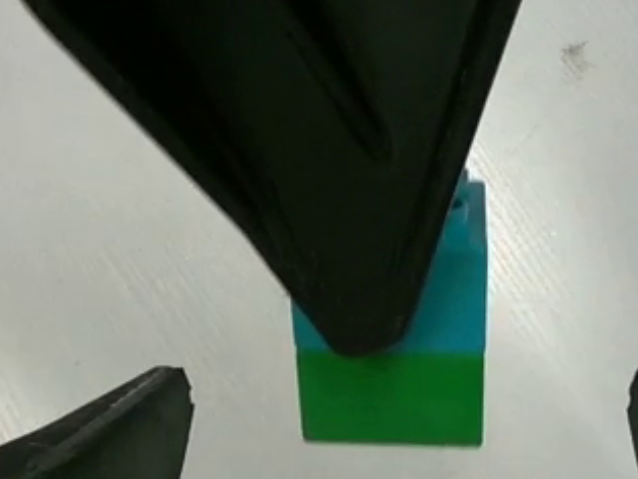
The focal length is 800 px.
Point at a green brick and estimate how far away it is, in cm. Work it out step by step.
Position in the image: (393, 398)
Endpoints: (299, 397), (481, 400)
Apparent span = √((481 − 299)² + (400 − 397)²) = 182 px
Actual span ≈ 3.1 cm
Distance from the camera = focal length × actual span ÷ apparent span = 800 × 3.1 ÷ 182 = 13.6 cm
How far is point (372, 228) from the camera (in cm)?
11.3
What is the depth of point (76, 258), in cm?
34.9
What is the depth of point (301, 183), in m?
0.109
